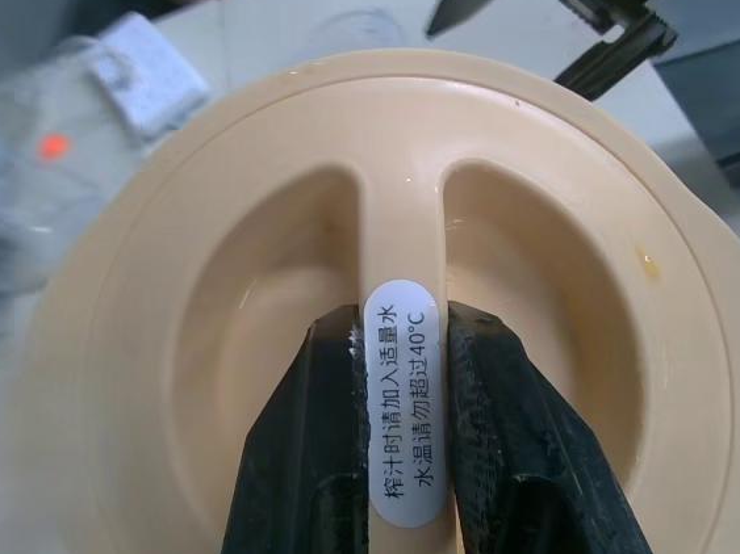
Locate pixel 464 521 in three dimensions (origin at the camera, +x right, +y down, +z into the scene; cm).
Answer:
(1.4, 3.5, 7.4)

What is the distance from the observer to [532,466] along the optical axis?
62 mm

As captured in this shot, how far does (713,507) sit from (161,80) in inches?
24.08

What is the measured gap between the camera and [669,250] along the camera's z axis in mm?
108

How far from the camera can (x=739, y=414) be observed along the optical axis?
0.099 metres

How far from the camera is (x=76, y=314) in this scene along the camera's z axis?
0.098m

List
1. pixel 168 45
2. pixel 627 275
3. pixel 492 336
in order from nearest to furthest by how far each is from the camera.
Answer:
1. pixel 492 336
2. pixel 627 275
3. pixel 168 45

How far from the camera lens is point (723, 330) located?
0.337ft

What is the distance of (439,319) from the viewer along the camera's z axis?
3.57 inches

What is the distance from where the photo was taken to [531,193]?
11.0 cm

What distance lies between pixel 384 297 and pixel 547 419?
0.035 m

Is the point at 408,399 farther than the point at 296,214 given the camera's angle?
No

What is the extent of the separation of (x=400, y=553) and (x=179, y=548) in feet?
0.131

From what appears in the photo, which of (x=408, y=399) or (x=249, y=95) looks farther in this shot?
(x=249, y=95)

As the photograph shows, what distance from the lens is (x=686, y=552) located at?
9.3 centimetres

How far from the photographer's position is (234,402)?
10.8 centimetres

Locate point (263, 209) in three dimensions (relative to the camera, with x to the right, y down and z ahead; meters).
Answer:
(-0.022, -0.014, 0.106)

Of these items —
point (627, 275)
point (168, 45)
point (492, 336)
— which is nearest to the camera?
point (492, 336)

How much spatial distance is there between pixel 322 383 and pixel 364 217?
0.038 meters

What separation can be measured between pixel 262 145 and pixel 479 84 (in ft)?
0.166

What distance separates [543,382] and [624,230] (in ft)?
0.164

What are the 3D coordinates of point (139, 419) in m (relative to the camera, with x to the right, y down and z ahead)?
(-0.043, 0.026, 0.094)

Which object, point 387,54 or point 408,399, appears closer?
point 408,399
